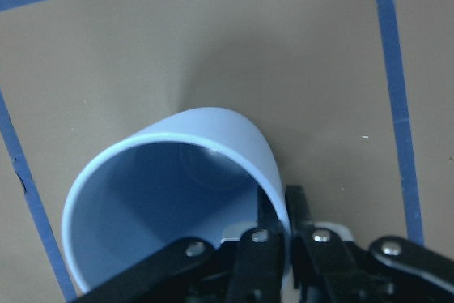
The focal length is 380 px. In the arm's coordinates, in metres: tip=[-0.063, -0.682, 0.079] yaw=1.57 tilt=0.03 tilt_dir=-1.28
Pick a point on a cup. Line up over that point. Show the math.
Cup: pixel (167, 200)
Where the gripper would land: (281, 208)
Error right in the picture: about -0.061 m
Error up in the picture: about -0.014 m (as if seen from straight overhead; perspective puts the point's pixel above the landing spot)
Picture right, in the arm's axes = (cos(yaw), sin(yaw)) = (cos(1.57), sin(1.57)) = (0.001, 1.000)
Picture up, in the arm's axes = (-sin(yaw), cos(yaw)) = (-1.000, 0.001)
Move = error right * picture right + error up * picture up = -0.061 * (0.001, 1.000) + (-0.014) * (-1.000, 0.001) = (0.014, -0.061) m
Goal = tip + move = (-0.063, -0.682) + (0.014, -0.061) = (-0.049, -0.743) m
Distance to move = sqrt(0.014^2 + (-0.061)^2) = 0.063 m
Lined up before moving (within 0.02 m)? 0.063 >= 0.02, so no
